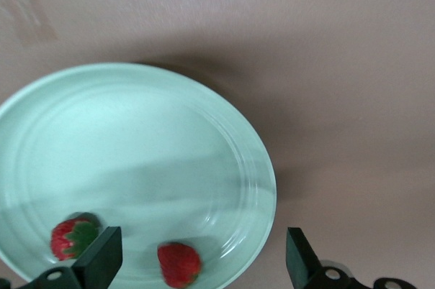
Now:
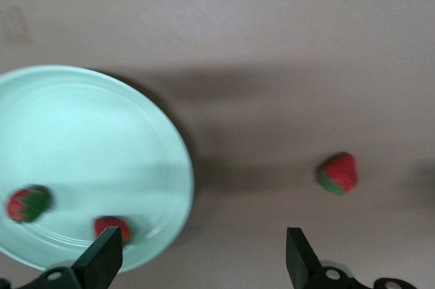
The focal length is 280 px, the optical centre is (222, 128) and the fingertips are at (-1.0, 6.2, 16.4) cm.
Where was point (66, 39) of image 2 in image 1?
[97, 26]
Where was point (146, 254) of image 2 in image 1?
[223, 283]
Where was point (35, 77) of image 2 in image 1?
[67, 82]
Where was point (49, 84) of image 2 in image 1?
[83, 89]
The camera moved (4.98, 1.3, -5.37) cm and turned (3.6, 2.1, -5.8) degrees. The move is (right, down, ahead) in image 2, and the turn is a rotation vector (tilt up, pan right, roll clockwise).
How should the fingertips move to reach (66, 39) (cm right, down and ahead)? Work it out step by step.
In image 1: (97, 26)
Lens distortion: small
With the camera's turn undone = (97, 26) rotated by (-3.6, -2.1, 5.8) degrees = (98, 32)
Parallax in x = 98 - 66 = 32 px
Pixels from centre = 98 - 222 = -124 px
Depth = (focal length · move right - pixels from centre · move ahead) / parallax = (280 · 4.98 - (-124) · (-5.37)) / 32 = (1394.4 - 665.88) / 32 = 728.52 / 32 = 22.8 cm
Right of the camera ≈ -12.8 cm
Down from the camera ≈ -7.4 cm
Offset = (right, down, depth) - fingertips = (-12.8, -7.4, 22.8) - (-1.0, 6.2, 16.4) = (-11.8, -13.6, 6.4) cm
Between the fingers? no
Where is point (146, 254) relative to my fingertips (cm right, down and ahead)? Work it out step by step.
In image 1: (223, 283)
Lens distortion: small
With the camera's turn undone = (223, 283) rotated by (-3.6, -2.1, 5.8) degrees = (195, 306)
Parallax in y = 306 - 254 = 52 px
Pixels from centre = 306 - 128 = 178 px
Depth = (focal length · move down - pixels from centre · move ahead) / parallax = (280 · 1.3 - 178 · (-5.37)) / 52 = (364 - (-955.86)) / 52 = 1319.86 / 52 = 25.4 cm
Right of the camera ≈ -7.0 cm
Down from the camera ≈ 11.6 cm
Offset = (right, down, depth) - fingertips = (-7.0, 11.6, 25.4) - (-1.0, 6.2, 16.4) = (-6.0, 5.4, 9.0) cm
Between the fingers? no
